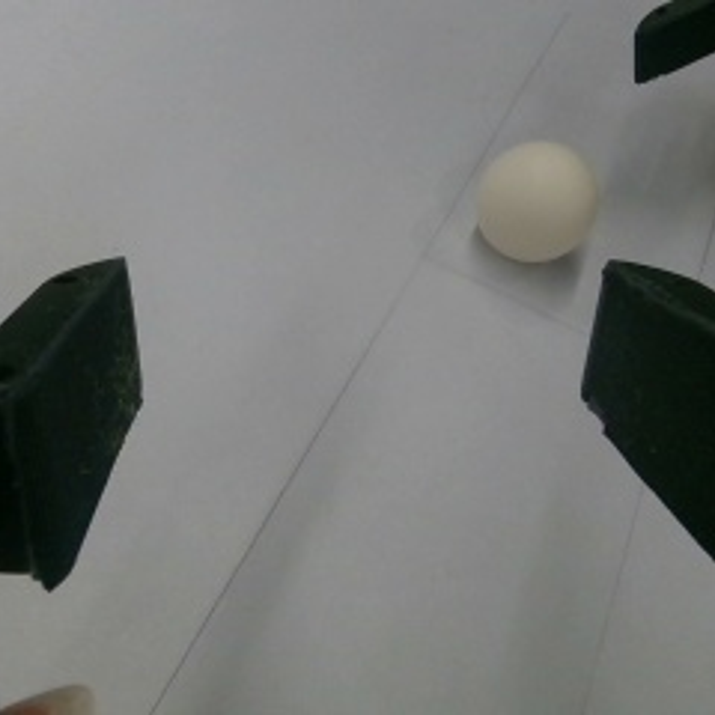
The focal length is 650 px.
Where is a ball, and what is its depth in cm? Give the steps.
Location: (537, 204)
Edges: (475, 202), (597, 202)
Size in the image = 597 - 475 = 122 px
Actual size ≈ 3.9 cm
Distance from the camera = focal length · actual size / size in the image = 650 · 3.9 / 122 = 20.8 cm
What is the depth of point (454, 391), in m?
0.202
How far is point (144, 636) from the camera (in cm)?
15.6
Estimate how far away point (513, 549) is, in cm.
17.7
